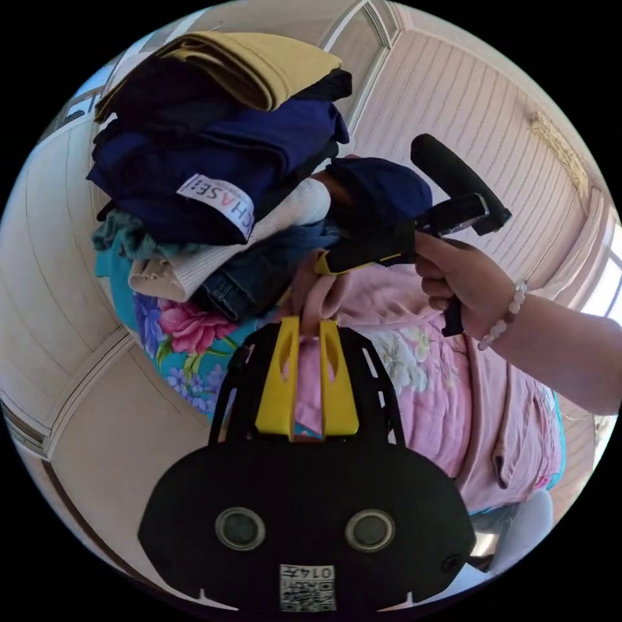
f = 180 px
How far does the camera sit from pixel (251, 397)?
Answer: 7cm.
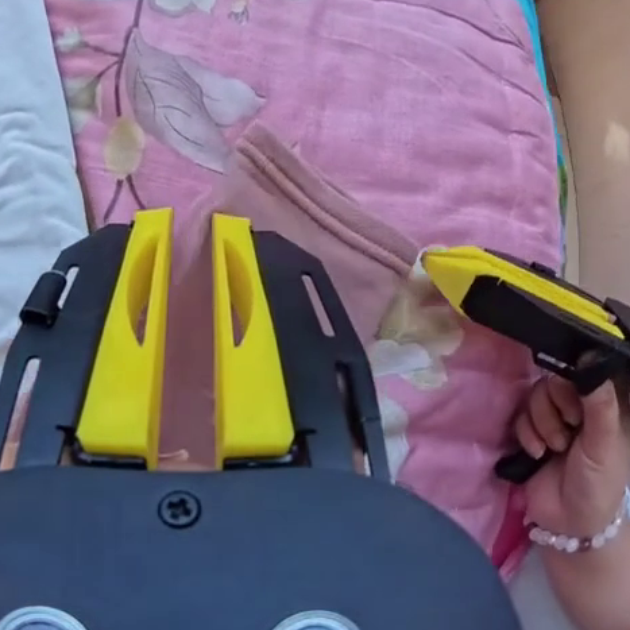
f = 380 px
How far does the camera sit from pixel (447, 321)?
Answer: 24cm.
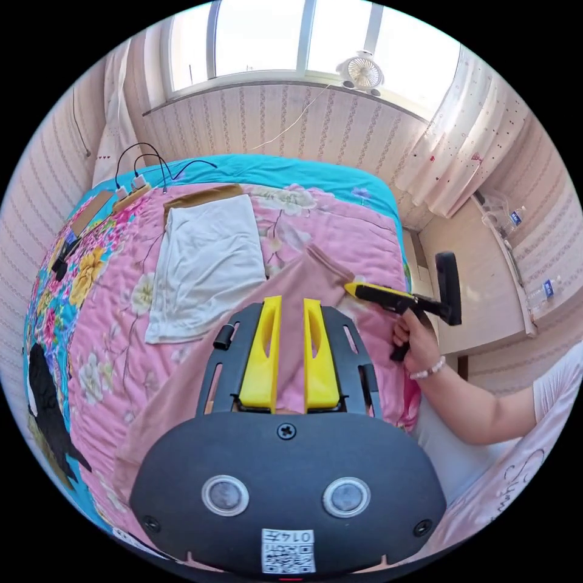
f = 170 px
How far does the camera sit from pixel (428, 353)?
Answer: 22cm.
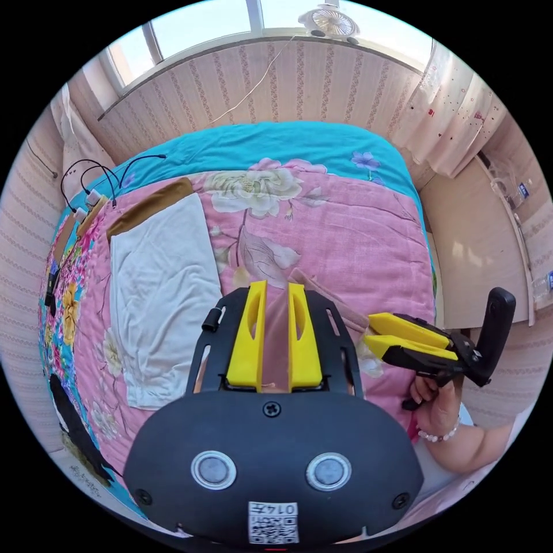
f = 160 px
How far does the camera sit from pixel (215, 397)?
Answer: 5cm.
